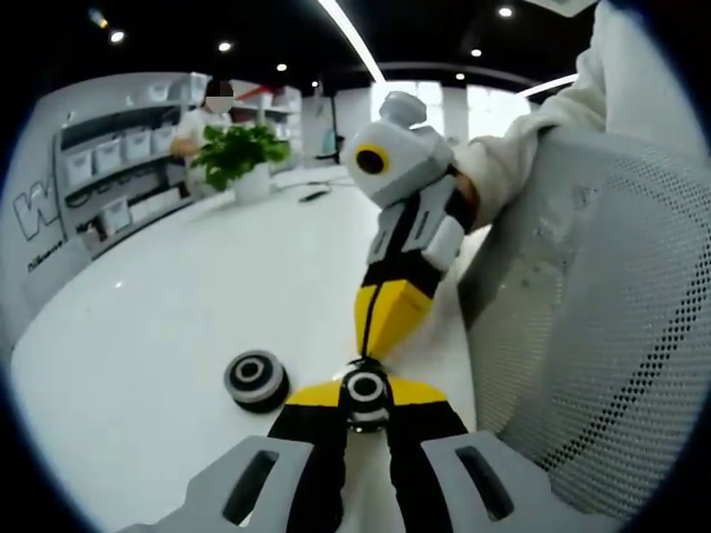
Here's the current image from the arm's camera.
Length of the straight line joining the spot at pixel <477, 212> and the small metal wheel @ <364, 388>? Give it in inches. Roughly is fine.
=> I get 7 in.
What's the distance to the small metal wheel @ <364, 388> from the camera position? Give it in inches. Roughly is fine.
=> 5 in or so.
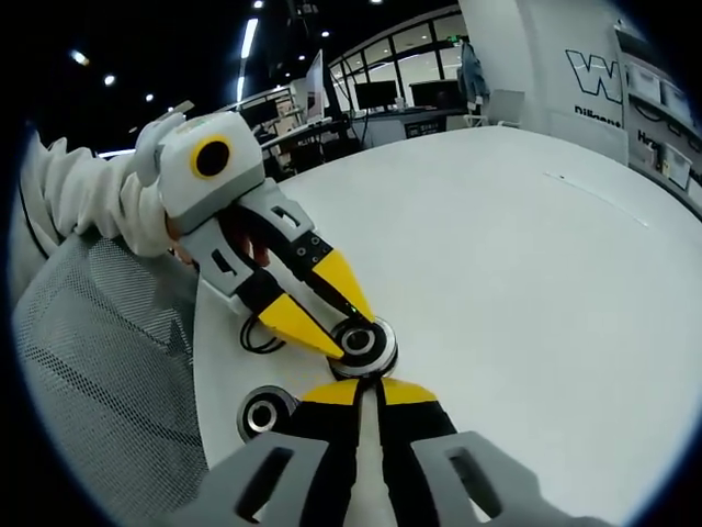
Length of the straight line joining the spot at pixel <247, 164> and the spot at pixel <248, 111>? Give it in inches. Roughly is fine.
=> I get 153 in.
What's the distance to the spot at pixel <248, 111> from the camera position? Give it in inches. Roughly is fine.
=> 105 in or so.
